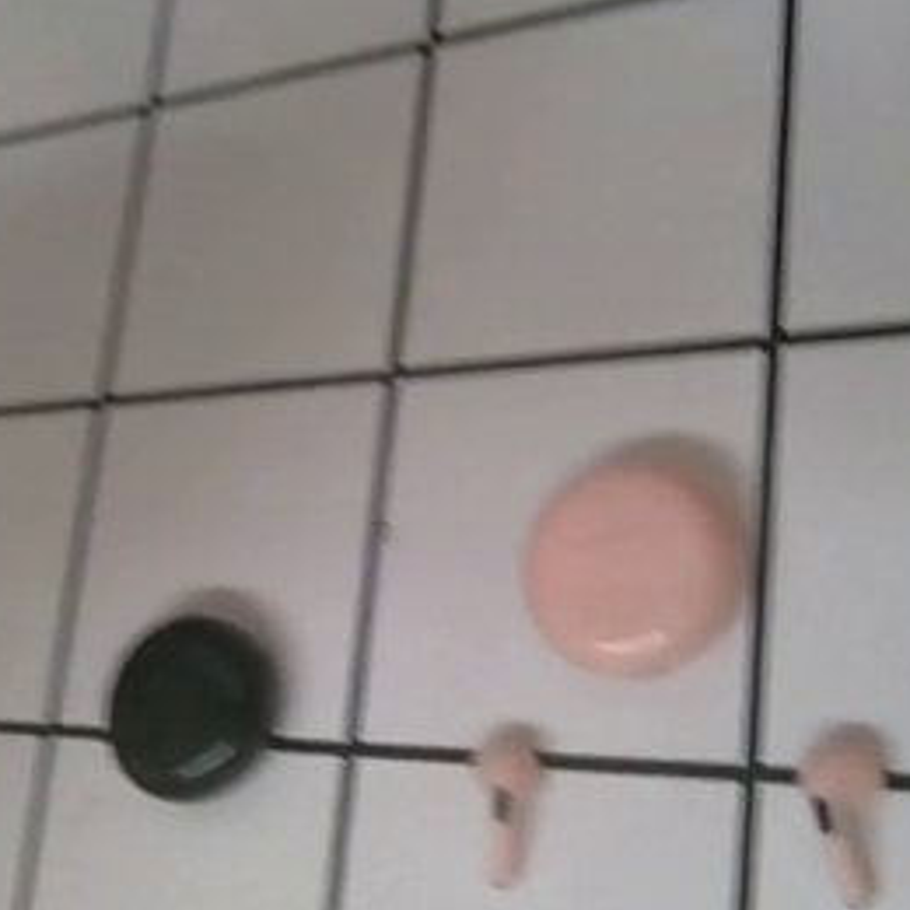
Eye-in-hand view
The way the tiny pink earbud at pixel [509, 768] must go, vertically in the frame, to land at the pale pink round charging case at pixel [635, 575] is up.
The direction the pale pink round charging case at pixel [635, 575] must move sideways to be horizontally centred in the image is left.
